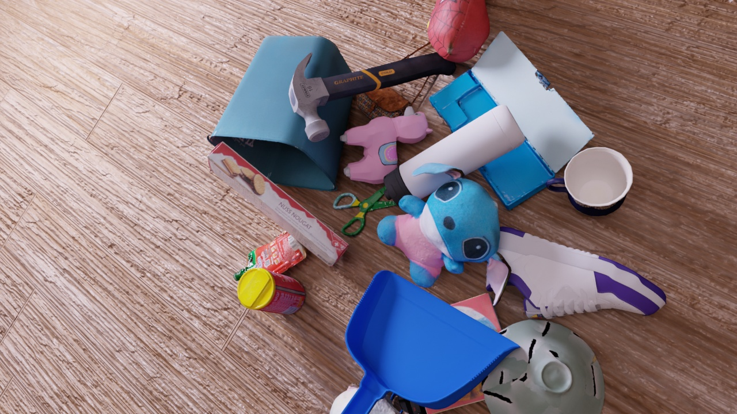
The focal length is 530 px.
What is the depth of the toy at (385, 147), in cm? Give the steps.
Edge pixels: (344, 168), (431, 131)
Real size across the view ≈ 16.4 cm
Apparent size = √((431 - 344)² + (168 - 131)²) = 95 px
Distance = focal length · real size / apparent size = 530 · 16.4 / 95 = 91.5 cm
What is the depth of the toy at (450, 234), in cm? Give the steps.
Edge pixels: (382, 218), (499, 299)
Real size across the view ≈ 21.1 cm
Apparent size = √((499 - 382)² + (299 - 218)²) = 142 px
Distance = focal length · real size / apparent size = 530 · 21.1 / 142 = 78.8 cm
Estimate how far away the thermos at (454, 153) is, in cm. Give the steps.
Edge pixels: (387, 198), (516, 122)
Real size across the view ≈ 23.8 cm
Apparent size = √((516 - 387)² + (198 - 122)²) = 150 px
Distance = focal length · real size / apparent size = 530 · 23.8 / 150 = 84.1 cm
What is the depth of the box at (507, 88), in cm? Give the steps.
Edge pixels: (464, 72), (553, 177)
Real size across the view ≈ 22.3 cm
Apparent size = √((553 - 464)² + (177 - 72)²) = 138 px
Distance = focal length · real size / apparent size = 530 · 22.3 / 138 = 85.6 cm
